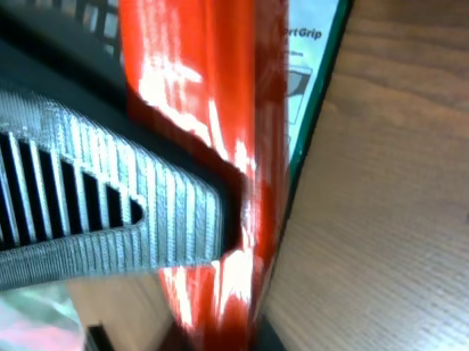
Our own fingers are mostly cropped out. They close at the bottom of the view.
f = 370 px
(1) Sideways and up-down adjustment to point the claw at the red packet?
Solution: Move 0.2cm left and 6.9cm up.
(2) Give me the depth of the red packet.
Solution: I'd say 6.1cm.
